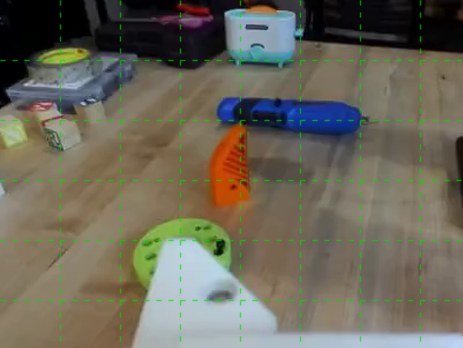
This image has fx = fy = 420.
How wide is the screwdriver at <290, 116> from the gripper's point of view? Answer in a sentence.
It's about 4 cm across.
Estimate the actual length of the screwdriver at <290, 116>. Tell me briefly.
21 cm or so.
